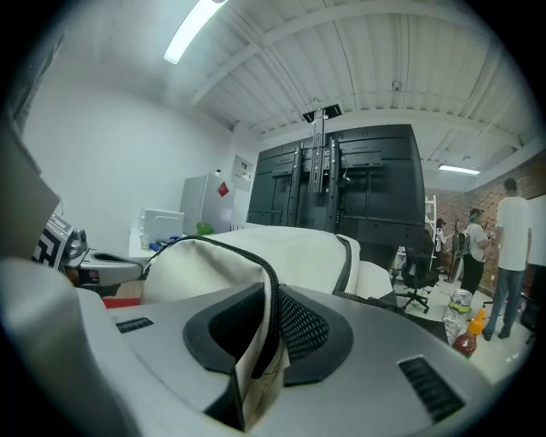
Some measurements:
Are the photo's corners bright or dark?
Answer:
Dark
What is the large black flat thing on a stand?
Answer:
The back of a large screen
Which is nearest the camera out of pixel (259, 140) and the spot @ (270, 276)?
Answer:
The spot @ (270, 276).
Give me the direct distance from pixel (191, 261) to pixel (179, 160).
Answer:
2.19 m.
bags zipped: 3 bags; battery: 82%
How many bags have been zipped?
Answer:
3 bags have been zipped.
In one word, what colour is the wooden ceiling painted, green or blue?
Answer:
White
